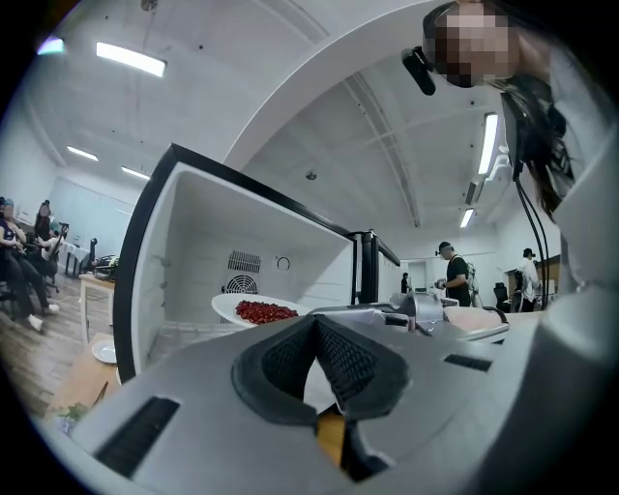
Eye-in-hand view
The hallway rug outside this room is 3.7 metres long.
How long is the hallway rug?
The hallway rug is 3.7 metres long.
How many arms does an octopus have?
An octopus has eight arms.
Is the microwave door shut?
No, the microwave door is open.
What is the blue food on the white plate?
The food is red, not blue.
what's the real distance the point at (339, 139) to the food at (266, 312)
9.5 feet
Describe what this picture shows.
A grey gripper with black fingertips is in front of an open microwave and a plate of red food, in a bright room with several people.
